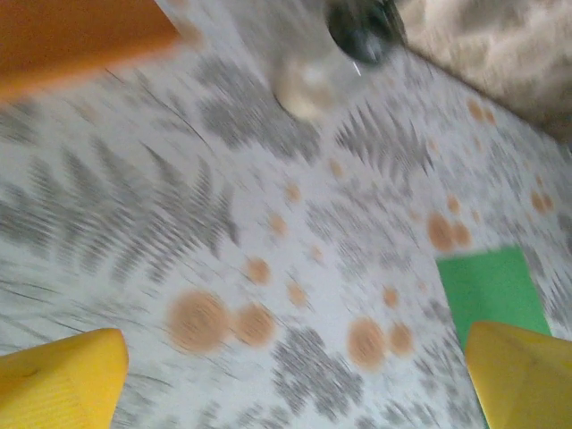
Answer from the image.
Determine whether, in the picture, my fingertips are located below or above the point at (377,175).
Below.
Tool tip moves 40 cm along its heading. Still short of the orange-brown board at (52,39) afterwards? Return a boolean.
False
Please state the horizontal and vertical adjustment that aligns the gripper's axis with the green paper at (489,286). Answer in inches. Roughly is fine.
9 in right, 7 in down.
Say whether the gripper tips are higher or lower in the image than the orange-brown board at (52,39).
Lower.
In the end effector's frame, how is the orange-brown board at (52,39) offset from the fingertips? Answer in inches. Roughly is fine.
6 in left, 3 in up, 7 in forward.
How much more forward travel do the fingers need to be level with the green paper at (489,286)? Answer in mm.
268 mm.
